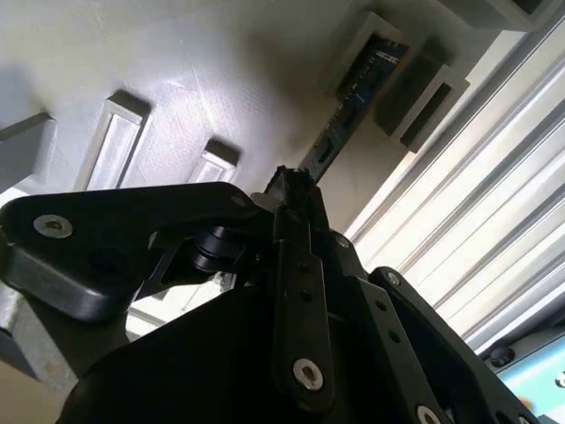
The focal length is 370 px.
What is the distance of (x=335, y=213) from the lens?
20.4 centimetres

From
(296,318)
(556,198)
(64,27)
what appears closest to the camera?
(296,318)

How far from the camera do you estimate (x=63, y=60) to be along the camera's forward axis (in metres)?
0.163

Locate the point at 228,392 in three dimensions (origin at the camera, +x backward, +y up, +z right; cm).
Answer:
(-6.3, -3.1, -0.9)

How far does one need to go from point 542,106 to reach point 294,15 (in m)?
0.132

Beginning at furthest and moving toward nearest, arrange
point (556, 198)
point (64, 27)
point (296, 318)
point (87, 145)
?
point (556, 198)
point (87, 145)
point (64, 27)
point (296, 318)

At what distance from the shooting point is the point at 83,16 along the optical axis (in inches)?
6.11

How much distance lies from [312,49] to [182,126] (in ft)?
0.230

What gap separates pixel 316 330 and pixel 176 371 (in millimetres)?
27

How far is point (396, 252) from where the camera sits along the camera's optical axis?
227 mm

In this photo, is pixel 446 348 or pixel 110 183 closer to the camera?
pixel 446 348

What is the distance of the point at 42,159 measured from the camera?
7.25 inches

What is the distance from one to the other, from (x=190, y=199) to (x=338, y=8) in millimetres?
111

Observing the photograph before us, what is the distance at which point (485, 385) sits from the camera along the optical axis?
0.270ft

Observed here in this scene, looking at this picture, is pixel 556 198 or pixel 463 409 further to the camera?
pixel 556 198

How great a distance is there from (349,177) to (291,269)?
0.115m

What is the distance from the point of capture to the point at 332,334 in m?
0.085

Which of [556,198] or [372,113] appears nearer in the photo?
[372,113]

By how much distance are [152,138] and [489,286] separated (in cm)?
22.4

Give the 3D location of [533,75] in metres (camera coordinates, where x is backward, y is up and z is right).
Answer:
(-0.178, 0.066, 0.121)

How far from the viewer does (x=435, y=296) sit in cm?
24.5

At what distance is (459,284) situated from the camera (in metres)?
0.241

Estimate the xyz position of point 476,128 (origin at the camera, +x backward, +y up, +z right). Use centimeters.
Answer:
(-19.0, 4.3, 9.9)
